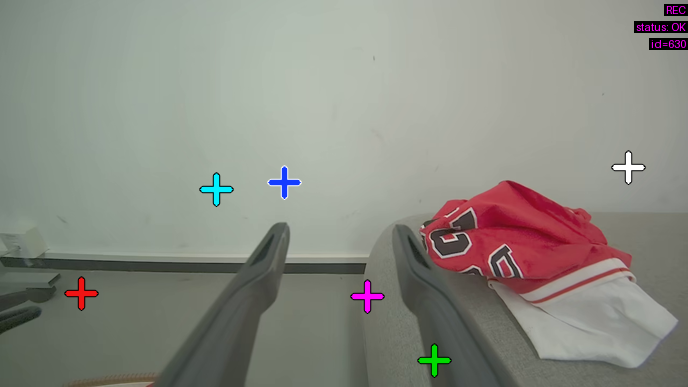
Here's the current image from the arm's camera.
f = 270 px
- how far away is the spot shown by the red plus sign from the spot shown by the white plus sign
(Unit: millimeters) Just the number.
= 1557
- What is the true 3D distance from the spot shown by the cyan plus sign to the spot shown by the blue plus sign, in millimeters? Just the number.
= 182
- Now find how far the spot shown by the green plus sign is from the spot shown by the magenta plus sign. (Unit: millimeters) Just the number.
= 426
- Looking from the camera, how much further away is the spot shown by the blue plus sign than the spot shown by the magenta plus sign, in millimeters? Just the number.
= 201
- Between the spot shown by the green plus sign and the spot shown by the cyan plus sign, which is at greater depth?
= spot shown by the cyan plus sign
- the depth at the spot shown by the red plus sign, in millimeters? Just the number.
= 728
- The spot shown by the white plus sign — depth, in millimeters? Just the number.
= 651
